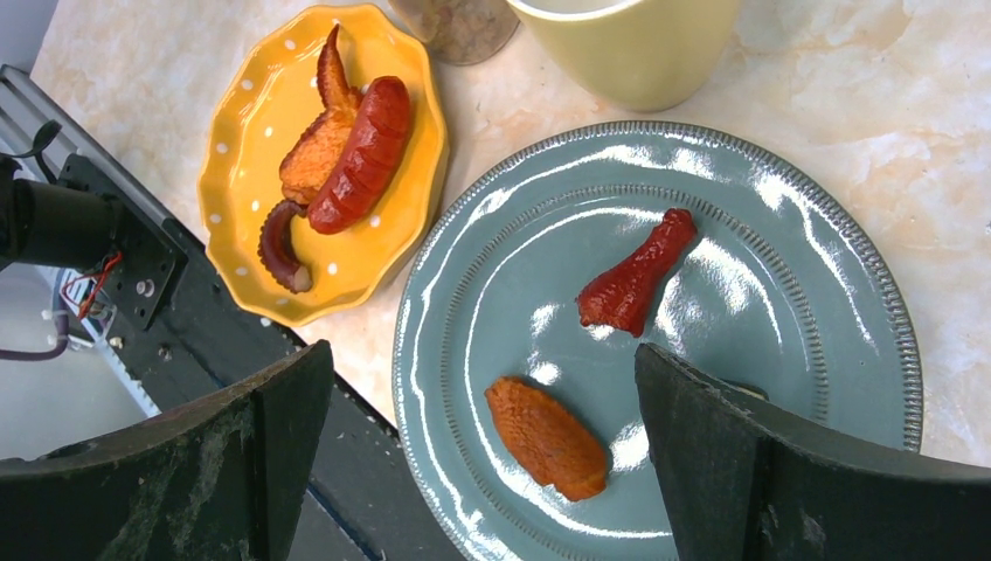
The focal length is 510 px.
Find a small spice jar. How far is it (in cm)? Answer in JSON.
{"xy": [463, 28], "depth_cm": 26.0}
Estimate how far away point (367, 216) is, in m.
0.295
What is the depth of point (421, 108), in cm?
28.3
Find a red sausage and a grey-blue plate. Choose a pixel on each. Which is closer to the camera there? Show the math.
Red sausage: at (359, 180), depth ~ 27.3 cm
Grey-blue plate: at (782, 314), depth ~ 19.8 cm
Compare the depths: 19.8 < 27.3
Answer: grey-blue plate
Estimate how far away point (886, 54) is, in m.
0.200
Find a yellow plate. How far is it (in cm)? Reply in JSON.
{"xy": [270, 105], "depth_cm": 34.2}
